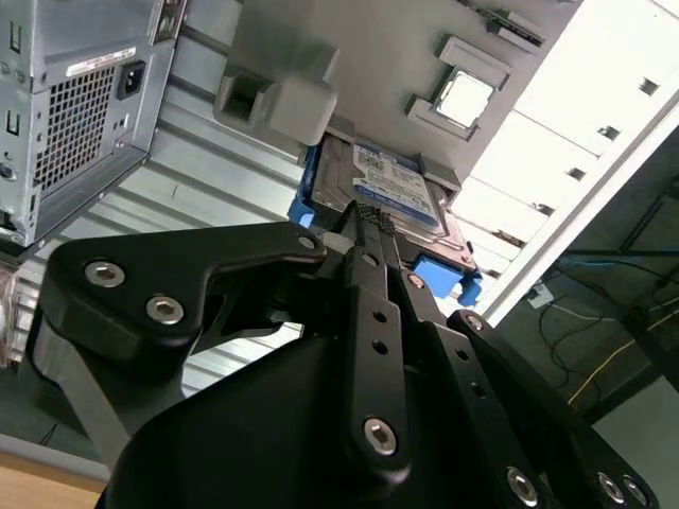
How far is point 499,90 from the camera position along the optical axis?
31.5 cm

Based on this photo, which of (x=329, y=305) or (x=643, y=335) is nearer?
(x=329, y=305)

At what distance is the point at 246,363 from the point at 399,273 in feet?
1.37

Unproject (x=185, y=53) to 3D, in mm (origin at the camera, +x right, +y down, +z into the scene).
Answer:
(-119, -156, 327)

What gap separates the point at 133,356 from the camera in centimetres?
6.7

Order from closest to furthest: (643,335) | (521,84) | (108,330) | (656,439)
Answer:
1. (108,330)
2. (521,84)
3. (643,335)
4. (656,439)

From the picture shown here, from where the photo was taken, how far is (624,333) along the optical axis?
4.973ft

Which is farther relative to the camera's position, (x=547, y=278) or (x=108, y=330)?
(x=547, y=278)

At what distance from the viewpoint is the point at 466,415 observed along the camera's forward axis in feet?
0.25

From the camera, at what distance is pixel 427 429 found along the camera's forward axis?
0.08 metres

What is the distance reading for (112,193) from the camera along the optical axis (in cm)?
39.5

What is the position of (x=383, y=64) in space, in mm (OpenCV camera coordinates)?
(35, -143, 317)

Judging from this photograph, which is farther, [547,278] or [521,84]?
[547,278]

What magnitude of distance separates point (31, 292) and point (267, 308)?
484 mm

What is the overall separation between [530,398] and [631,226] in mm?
1482

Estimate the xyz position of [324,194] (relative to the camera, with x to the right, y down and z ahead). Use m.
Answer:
(-0.007, -0.032, 0.230)

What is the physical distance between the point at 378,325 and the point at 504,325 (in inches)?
62.55

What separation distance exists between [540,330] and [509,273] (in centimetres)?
128.2

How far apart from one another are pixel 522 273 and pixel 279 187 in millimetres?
256

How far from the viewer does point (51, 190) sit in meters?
0.26

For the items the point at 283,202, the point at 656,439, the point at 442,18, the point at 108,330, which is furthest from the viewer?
the point at 656,439

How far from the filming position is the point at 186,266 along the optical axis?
0.08 metres

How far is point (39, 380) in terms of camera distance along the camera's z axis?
7.8 cm
